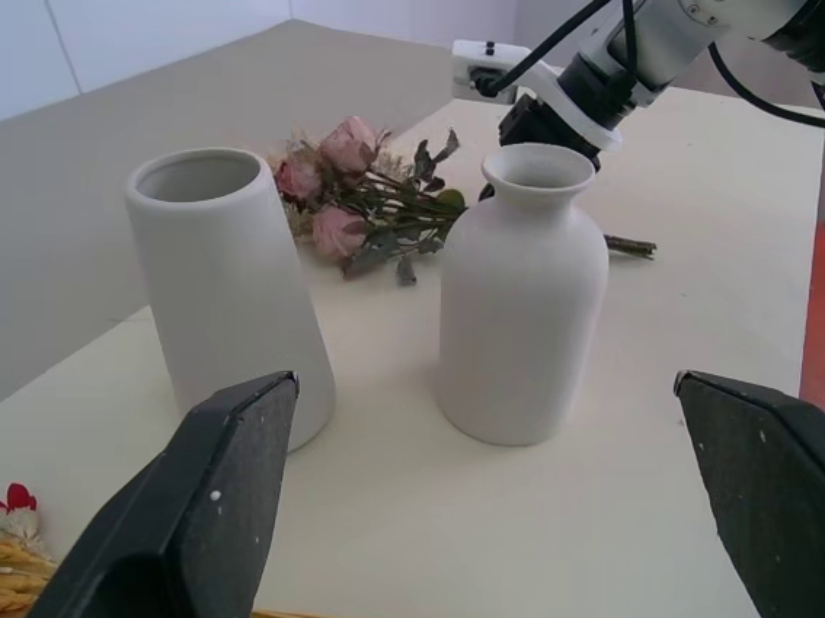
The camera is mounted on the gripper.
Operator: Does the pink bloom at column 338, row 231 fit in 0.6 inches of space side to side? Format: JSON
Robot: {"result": false}
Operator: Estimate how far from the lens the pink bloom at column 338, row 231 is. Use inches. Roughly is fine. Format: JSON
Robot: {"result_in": 17}
